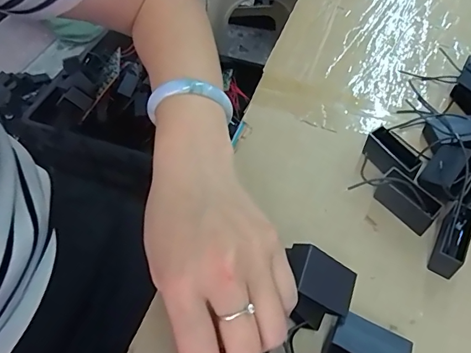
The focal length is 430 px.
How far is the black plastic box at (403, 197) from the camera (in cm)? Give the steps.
Opposite edges: (382, 181), (432, 223)
Physical span: about 5.1 cm
Apparent span = sqrt((432 - 382)^2 + (223 - 181)^2) = 65 px
Depth = focal length * physical span / apparent span = 430 * 5.1 / 65 = 33.7 cm
